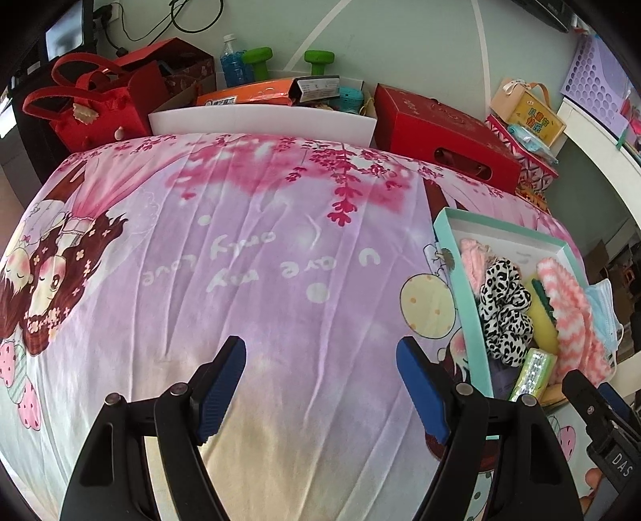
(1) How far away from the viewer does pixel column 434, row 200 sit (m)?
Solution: About 0.285 metres.
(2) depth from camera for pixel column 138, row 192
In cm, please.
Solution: About 23.4 centimetres.
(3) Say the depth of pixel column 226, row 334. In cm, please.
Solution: About 16.8 centimetres.
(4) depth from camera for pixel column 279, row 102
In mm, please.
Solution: About 308 millimetres.
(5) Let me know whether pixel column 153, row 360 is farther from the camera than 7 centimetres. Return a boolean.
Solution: True
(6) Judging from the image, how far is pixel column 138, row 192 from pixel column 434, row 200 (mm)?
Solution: About 380 millimetres.
